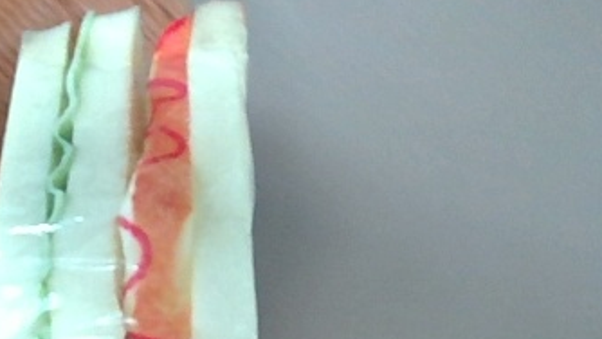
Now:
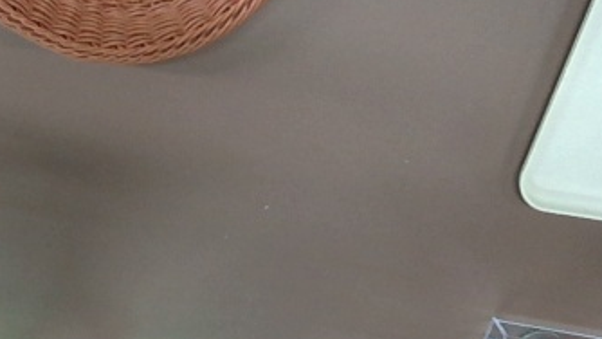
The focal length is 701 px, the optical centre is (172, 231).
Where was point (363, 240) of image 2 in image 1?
out of view
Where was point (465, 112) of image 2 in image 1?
out of view
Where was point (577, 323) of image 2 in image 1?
out of view
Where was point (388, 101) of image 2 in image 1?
out of view
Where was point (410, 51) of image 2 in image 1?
out of view
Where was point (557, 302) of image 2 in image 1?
out of view
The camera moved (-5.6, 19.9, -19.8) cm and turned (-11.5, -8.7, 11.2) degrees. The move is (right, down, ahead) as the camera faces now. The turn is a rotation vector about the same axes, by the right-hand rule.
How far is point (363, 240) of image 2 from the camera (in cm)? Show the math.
Same point in image 1: out of view, so can't triangulate
Depth by eye ≈ 67.5 cm
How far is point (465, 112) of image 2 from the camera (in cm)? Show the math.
Same point in image 1: out of view, so can't triangulate
Depth by eye ≈ 60.7 cm
